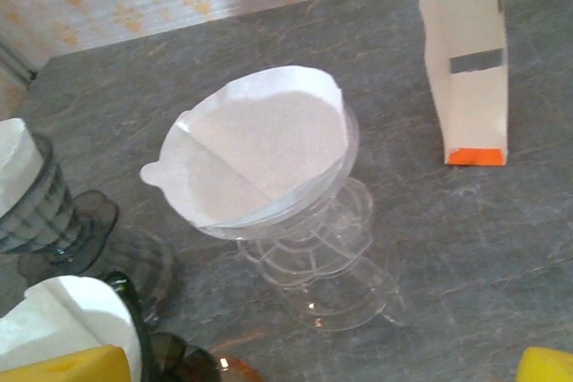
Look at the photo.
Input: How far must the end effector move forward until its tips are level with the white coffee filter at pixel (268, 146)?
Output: The approach depth from the fingertips to the white coffee filter at pixel (268, 146) is about 171 millimeters.
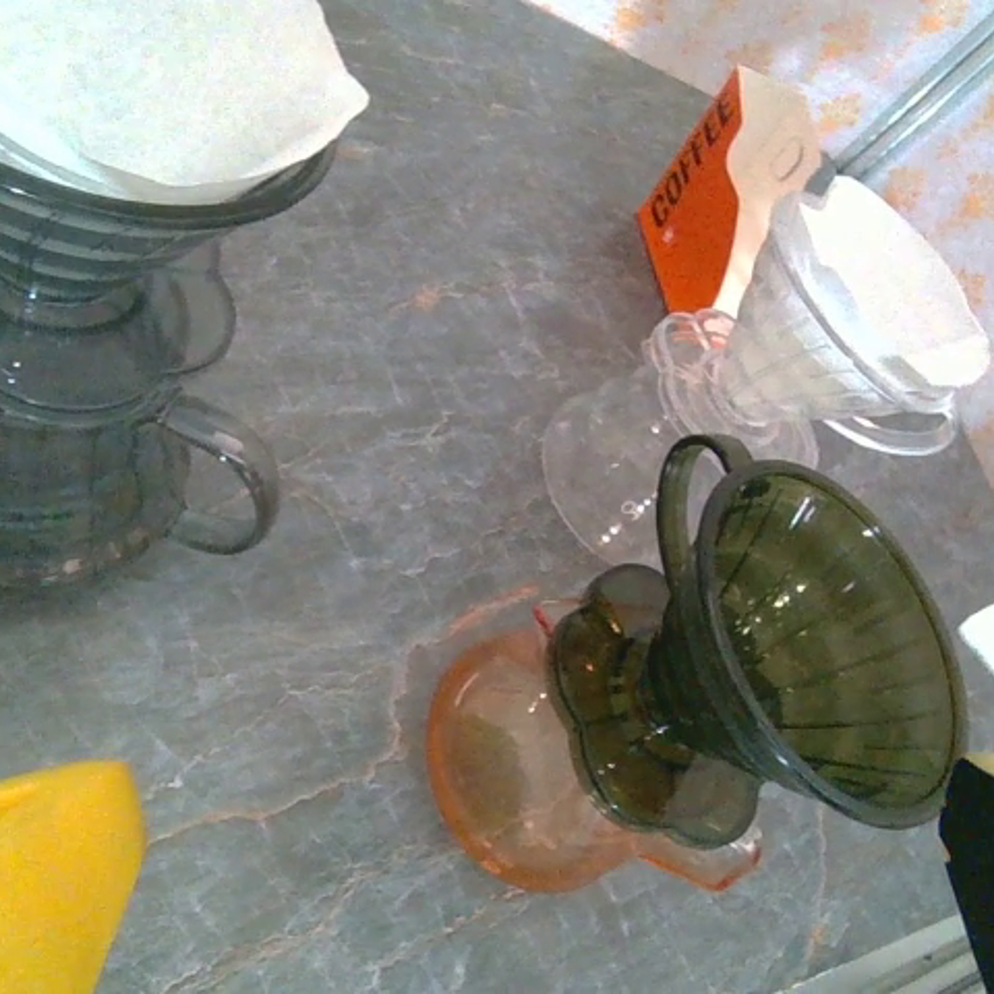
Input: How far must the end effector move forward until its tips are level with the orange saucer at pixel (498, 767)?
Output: The approach depth from the fingertips to the orange saucer at pixel (498, 767) is about 178 millimeters.
